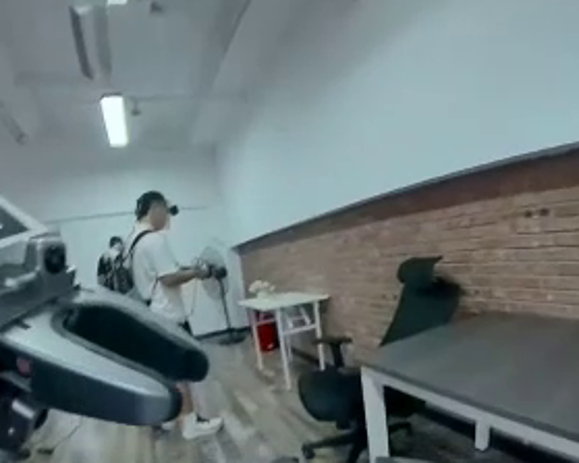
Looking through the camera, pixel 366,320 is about 216 centimeters away.
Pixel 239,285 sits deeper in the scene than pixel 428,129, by 366 centimeters.
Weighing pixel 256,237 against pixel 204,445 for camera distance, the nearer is pixel 204,445.
